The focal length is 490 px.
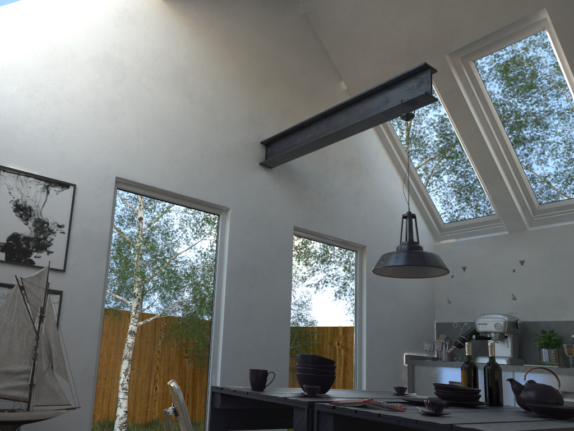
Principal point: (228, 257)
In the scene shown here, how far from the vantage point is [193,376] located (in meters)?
3.66

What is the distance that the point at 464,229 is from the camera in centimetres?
534

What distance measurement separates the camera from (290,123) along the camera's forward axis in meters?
4.48

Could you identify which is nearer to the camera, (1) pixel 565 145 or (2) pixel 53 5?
(2) pixel 53 5

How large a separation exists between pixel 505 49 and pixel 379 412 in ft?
12.1

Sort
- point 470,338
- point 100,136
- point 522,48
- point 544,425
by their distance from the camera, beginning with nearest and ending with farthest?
point 544,425
point 100,136
point 522,48
point 470,338

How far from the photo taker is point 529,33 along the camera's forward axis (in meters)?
3.91

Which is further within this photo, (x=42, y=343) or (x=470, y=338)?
(x=470, y=338)

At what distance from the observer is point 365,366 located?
4663 mm

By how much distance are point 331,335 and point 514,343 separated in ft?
5.58

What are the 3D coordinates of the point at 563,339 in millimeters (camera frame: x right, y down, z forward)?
(2908, 708, 4246)

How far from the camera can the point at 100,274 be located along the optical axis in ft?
10.7

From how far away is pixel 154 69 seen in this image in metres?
3.70

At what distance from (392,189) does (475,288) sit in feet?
4.36

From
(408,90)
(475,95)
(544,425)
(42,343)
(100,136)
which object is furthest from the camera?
(475,95)

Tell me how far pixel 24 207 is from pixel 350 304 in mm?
3078

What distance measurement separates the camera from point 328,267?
4.64 metres

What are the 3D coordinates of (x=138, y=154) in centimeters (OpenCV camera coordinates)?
(-62, -74, 353)

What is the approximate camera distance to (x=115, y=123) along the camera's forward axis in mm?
3451

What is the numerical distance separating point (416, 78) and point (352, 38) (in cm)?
187

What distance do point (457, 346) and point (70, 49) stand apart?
167 inches

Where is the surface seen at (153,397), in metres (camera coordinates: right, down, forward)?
(-0.53, 0.98, 3.46)

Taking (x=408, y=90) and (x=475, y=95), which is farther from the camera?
(x=475, y=95)
